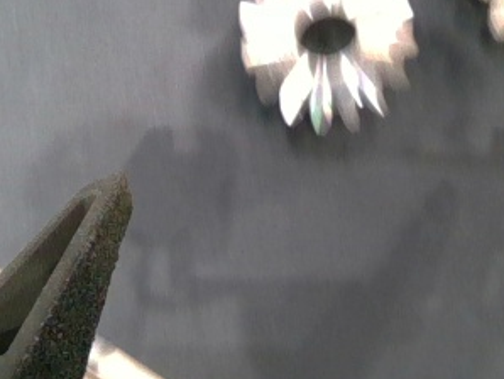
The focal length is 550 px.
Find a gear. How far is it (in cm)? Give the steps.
Pixel: (327, 12)
Edges: (243, 41), (409, 19)
Apparent span = sqrt((409 - 243)^2 + (41 - 19)^2) = 167 px
Actual span ≈ 4.0 cm
Distance = focal length * actual span / apparent span = 550 * 4.0 / 167 = 13.2 cm
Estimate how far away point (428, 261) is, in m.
0.183
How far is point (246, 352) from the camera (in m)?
0.203
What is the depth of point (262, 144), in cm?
16.9
